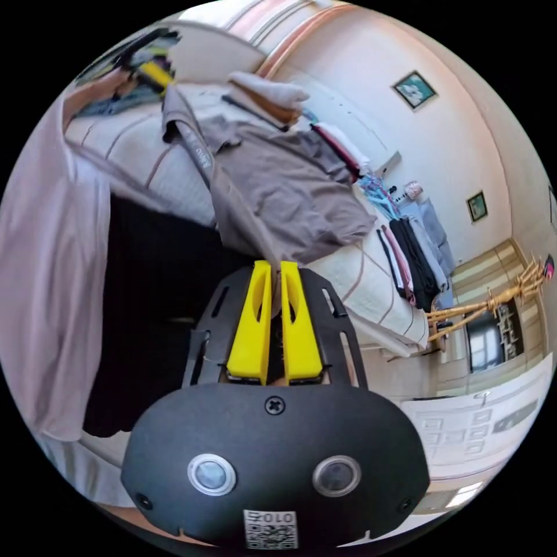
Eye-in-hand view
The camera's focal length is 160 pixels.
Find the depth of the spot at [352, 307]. From the lens, the spot at [352, 307] is about 44.8 centimetres away.
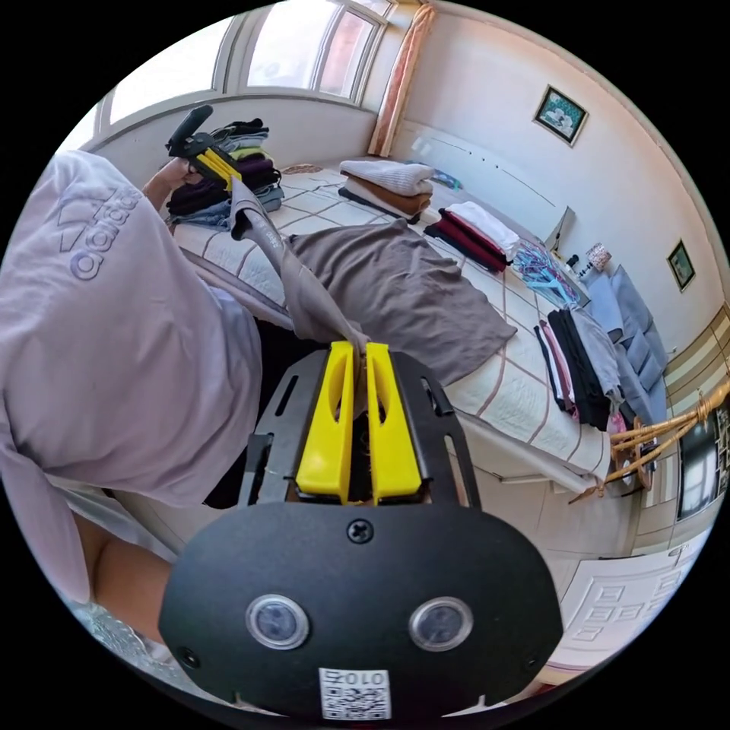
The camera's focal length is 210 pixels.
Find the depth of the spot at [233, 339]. From the lens, the spot at [233, 339] is about 30.2 centimetres away.
